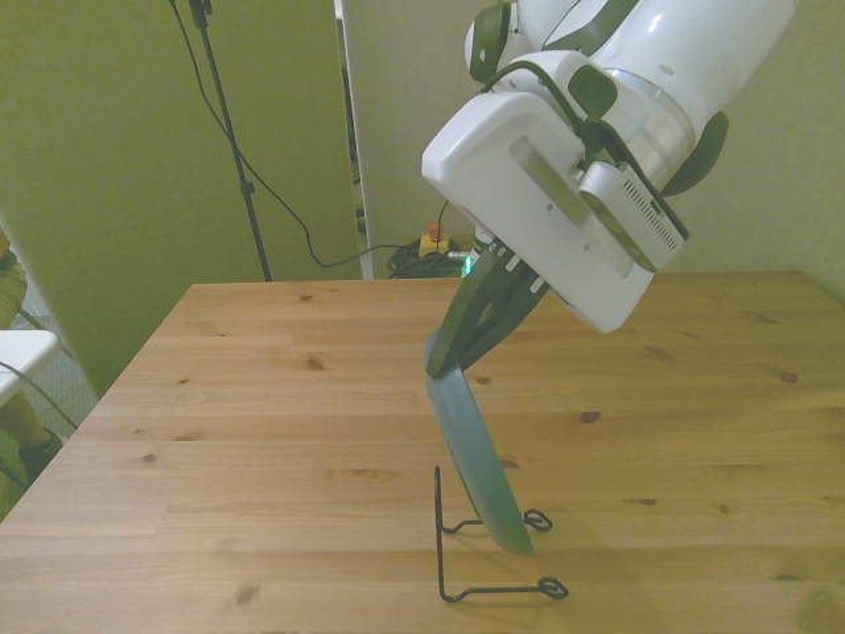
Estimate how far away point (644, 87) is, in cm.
30.6
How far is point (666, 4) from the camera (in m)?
0.314
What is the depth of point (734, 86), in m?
0.320
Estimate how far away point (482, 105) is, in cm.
30.0
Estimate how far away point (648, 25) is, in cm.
31.8
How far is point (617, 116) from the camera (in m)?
0.301
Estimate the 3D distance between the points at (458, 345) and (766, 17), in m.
0.271
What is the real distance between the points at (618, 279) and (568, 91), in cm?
14.4
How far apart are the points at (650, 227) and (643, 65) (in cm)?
12.0
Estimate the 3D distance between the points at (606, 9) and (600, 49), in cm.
2.8
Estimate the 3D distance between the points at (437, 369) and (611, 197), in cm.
15.8
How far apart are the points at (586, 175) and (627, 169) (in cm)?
2.4
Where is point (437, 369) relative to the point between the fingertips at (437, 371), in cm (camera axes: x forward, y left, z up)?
-1.5, 0.0, 0.3
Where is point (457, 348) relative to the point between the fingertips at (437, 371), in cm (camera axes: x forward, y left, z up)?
-1.5, -1.3, 1.8
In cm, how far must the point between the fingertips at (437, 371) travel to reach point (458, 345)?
2.8
